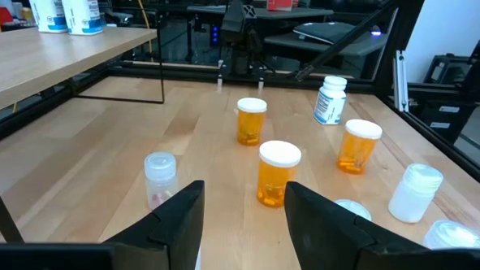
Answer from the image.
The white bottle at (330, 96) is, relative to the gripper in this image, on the right.
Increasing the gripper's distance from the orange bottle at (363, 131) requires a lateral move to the left.
